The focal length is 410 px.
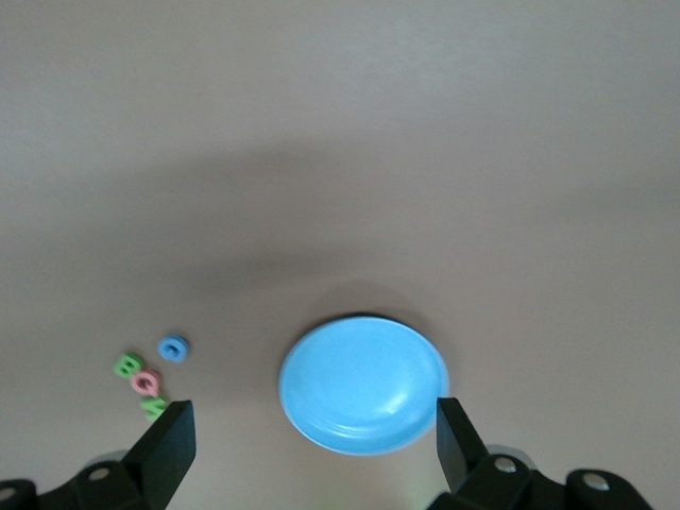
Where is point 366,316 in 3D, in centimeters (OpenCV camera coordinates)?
(2.8, 6.9, 48.1)

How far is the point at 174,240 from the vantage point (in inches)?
17.67

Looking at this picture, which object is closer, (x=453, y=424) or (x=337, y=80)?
(x=453, y=424)

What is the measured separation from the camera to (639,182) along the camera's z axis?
0.428 meters

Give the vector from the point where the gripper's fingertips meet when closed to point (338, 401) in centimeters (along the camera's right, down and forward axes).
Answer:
(0.6, 12.1, 35.0)

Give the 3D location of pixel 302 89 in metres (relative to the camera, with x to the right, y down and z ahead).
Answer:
(-0.039, -0.162, 0.398)

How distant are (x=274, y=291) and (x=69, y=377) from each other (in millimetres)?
288

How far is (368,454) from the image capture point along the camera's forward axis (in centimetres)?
52.1

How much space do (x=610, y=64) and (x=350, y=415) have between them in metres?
0.478

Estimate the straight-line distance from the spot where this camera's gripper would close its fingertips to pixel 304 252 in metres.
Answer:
0.299

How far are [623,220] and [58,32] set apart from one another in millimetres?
597

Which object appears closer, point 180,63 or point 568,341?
point 180,63

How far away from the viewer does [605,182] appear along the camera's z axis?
0.429m

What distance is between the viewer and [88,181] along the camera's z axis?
0.427 m

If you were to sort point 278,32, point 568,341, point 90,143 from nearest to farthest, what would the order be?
1. point 278,32
2. point 90,143
3. point 568,341

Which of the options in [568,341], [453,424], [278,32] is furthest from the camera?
[568,341]

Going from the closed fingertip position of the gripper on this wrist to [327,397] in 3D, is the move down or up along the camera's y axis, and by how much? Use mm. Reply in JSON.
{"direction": "down", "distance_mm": 116}

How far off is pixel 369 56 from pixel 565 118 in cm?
20.5

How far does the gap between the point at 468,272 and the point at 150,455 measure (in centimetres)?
40.1

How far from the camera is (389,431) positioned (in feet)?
1.720

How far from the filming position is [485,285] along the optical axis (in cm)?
46.8

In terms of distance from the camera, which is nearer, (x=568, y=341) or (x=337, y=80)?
(x=337, y=80)

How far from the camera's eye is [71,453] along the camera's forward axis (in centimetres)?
54.6

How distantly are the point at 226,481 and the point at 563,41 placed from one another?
65.9cm

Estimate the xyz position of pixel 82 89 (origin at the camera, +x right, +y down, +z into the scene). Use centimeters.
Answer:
(-25.3, -16.3, 39.7)

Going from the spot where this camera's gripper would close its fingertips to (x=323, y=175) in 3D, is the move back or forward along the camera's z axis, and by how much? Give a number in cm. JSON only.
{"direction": "forward", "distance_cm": 26.2}

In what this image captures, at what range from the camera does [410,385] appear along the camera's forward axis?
50.5 centimetres
